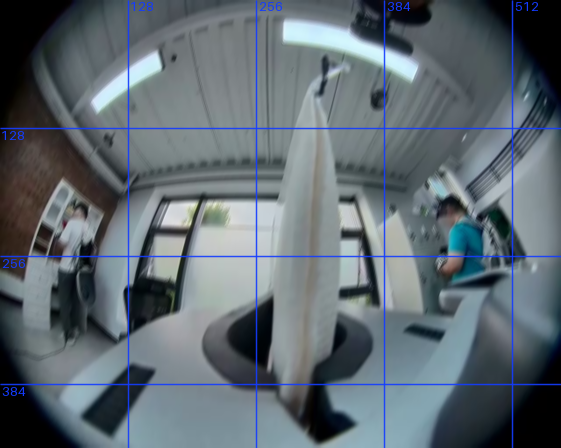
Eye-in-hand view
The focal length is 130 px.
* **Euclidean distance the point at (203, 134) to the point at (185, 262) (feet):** 5.8
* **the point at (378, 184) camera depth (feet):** 6.3
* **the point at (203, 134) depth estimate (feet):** 4.7
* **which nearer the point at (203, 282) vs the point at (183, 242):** point at (203, 282)
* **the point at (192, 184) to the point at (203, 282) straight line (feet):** 5.0
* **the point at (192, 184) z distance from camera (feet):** 6.1
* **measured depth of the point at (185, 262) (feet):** 5.1
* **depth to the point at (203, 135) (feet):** 4.7
